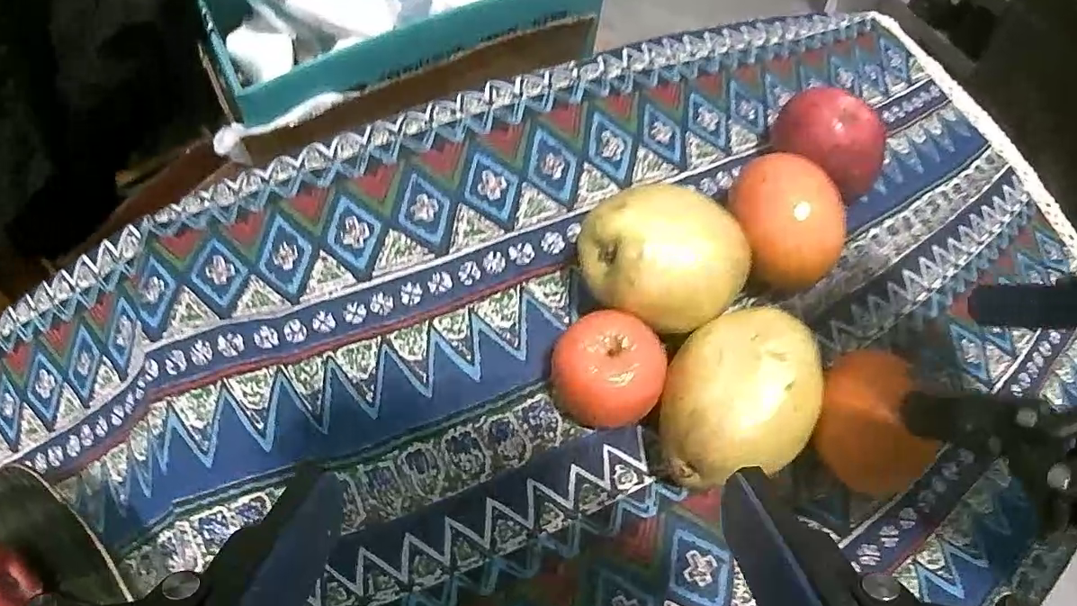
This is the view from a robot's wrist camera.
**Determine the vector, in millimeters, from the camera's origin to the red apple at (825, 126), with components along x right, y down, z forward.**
(160, -105, 254)

